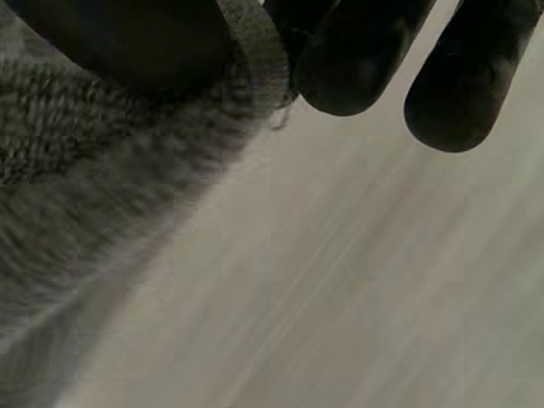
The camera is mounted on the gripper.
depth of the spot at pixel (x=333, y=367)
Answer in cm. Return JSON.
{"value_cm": 59.1}
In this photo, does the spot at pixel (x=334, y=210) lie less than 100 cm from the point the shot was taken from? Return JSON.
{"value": true}
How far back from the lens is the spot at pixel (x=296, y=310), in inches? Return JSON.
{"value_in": 24.1}
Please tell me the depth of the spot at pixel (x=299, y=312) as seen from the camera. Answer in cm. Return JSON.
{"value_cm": 61.3}
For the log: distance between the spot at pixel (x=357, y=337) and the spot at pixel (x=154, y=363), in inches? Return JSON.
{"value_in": 8.7}
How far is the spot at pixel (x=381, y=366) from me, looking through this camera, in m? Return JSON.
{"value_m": 0.576}
